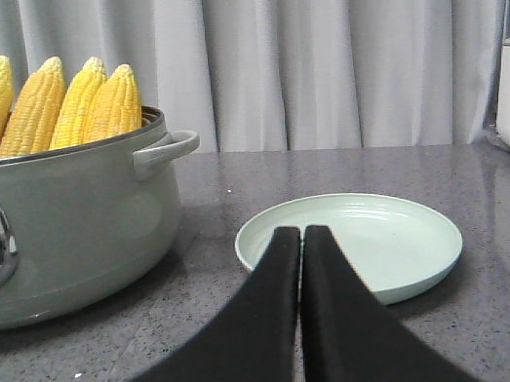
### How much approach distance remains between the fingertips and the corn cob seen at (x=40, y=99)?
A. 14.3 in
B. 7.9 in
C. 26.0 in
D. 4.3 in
A

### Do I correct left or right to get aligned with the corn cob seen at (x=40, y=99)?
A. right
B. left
B

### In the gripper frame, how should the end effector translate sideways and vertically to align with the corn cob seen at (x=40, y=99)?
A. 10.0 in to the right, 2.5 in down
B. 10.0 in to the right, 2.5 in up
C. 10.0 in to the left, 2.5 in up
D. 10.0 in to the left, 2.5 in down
D

